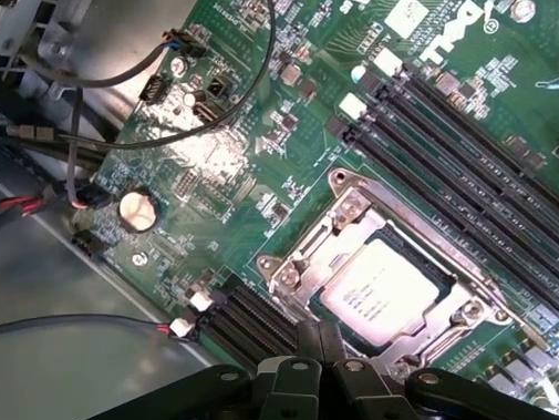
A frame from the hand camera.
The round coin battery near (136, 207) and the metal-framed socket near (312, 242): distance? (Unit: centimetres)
about 9.1 centimetres
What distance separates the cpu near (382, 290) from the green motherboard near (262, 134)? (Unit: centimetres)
about 8.9 centimetres
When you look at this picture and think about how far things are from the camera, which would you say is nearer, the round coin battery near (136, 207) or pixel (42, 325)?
pixel (42, 325)
